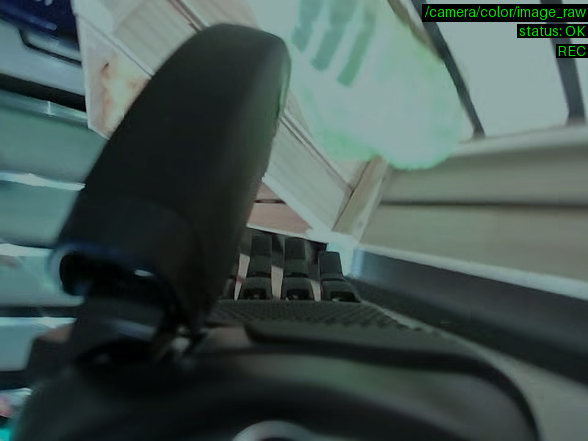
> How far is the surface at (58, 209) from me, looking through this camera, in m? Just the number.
1.38
